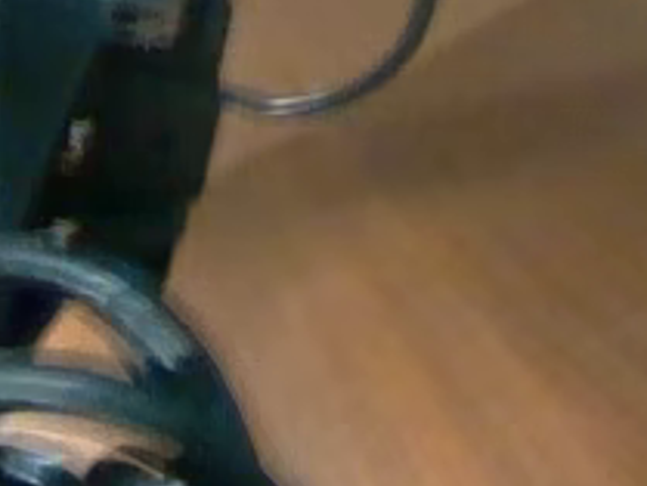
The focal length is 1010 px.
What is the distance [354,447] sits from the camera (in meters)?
0.508

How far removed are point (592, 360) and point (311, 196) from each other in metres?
0.378

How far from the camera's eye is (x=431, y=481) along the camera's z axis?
0.458 meters

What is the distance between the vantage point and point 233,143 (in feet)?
3.157

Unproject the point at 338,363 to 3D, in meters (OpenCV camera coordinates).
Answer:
(0.009, 0.068, 0.582)

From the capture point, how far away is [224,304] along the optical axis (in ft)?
2.365

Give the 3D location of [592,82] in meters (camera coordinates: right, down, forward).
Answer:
(0.200, -0.120, 0.735)

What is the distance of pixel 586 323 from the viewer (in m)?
0.498

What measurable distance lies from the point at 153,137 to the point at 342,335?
41.9 cm

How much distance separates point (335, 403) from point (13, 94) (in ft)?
1.369

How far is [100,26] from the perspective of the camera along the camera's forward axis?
16.2cm

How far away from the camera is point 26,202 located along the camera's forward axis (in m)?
0.142

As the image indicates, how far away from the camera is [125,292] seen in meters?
0.109

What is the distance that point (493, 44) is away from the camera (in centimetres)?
90.9

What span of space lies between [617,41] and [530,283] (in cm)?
31.0

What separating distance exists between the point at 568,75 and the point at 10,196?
681 millimetres

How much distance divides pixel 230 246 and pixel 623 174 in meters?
0.337

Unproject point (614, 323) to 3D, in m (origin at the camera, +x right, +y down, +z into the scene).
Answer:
(0.141, 0.039, 0.487)
